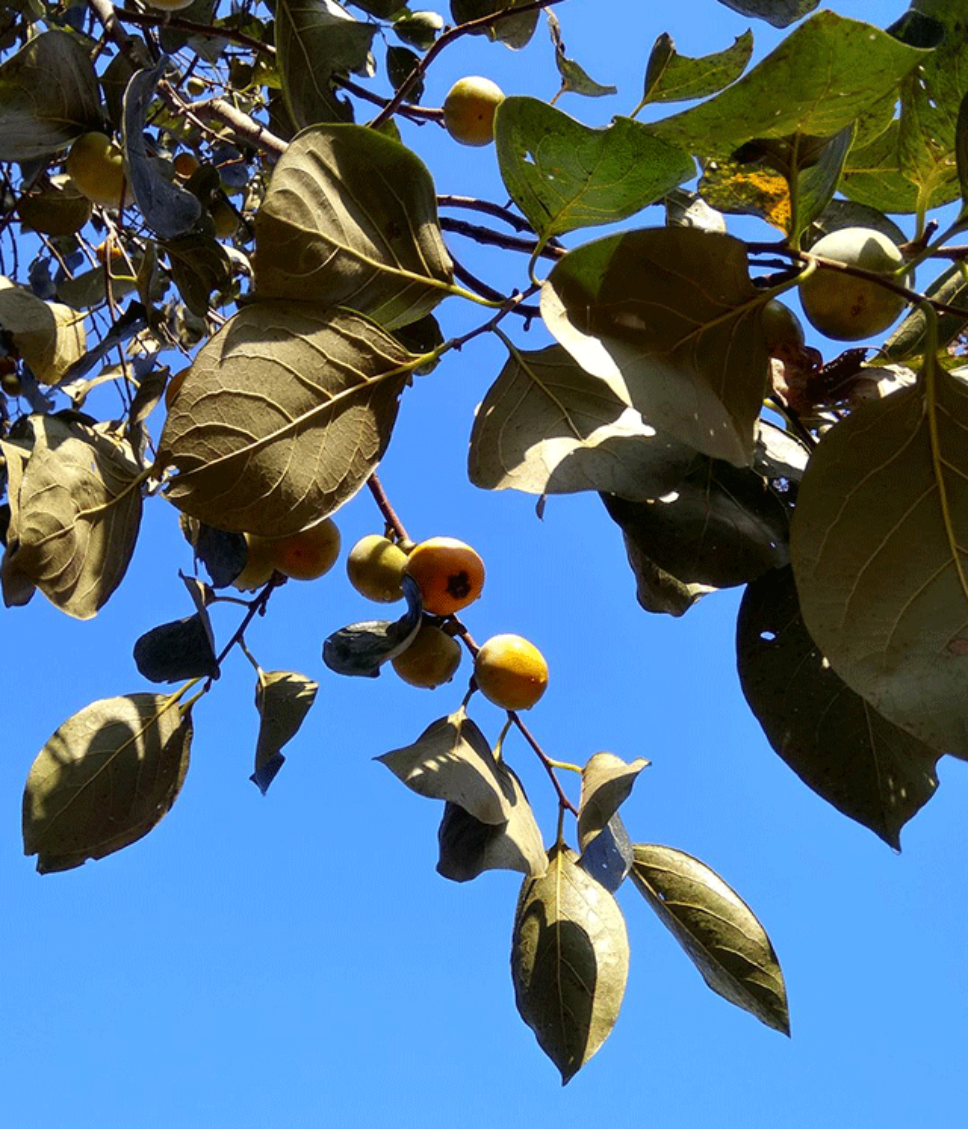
Give me the depth of the curled leaf at (714,931).
(A) 71 inches
(B) 34 inches
B
i need the depth for point (309,378)
(A) 26 inches
(B) 12 inches
A
What's the distance to the orange fruit at (446,575) from the camera position?
(A) 53 inches
(B) 32 inches
(C) 12 inches
(D) 20 inches
B
Let me know the depth of the green leaf at (825,717).
(A) 14 inches
(B) 28 inches
(C) 56 inches
B
What's the distance between point (368,278) and the orange fruit at (446,575)?
(A) 8 inches
(B) 11 inches
A
